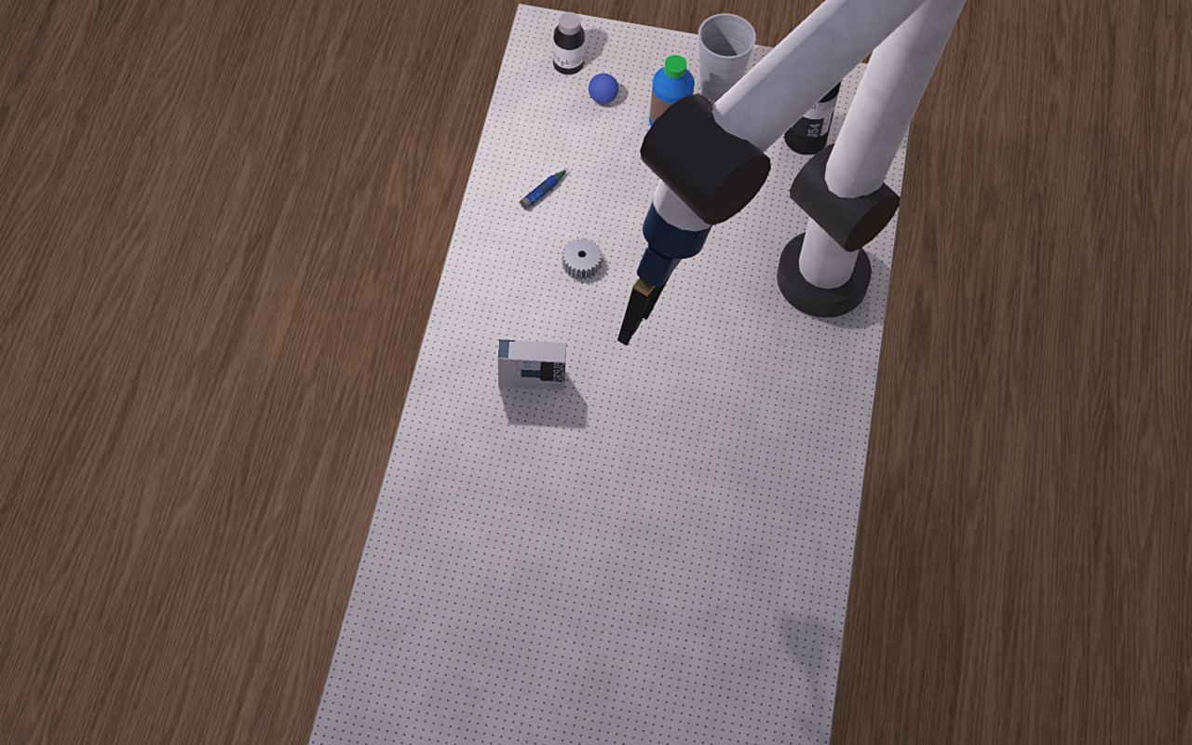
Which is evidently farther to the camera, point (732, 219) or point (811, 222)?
point (732, 219)

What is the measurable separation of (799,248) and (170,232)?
1273mm

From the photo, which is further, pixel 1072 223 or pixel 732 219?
pixel 1072 223

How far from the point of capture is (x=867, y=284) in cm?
227.8

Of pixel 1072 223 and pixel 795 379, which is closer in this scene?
pixel 795 379

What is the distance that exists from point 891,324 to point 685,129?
4.384 feet

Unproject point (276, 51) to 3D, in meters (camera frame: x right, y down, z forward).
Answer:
(-0.600, -0.602, 3.274)

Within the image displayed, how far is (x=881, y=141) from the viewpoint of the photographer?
202.4 cm

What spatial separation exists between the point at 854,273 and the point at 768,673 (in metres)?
0.56

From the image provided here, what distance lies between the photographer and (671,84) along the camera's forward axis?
7.687 feet

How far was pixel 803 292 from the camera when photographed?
2.27 m

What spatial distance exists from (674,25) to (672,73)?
104.6 centimetres

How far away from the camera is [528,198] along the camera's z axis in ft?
7.70

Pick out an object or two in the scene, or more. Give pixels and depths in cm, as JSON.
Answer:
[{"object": "ball", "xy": [603, 88], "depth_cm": 241.7}, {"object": "box", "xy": [532, 364], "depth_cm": 216.6}]

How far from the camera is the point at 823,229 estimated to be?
215.1cm

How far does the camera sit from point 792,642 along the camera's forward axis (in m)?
2.06

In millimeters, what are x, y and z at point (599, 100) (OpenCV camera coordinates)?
(5, -379, 2428)

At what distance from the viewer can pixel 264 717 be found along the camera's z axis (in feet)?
8.65
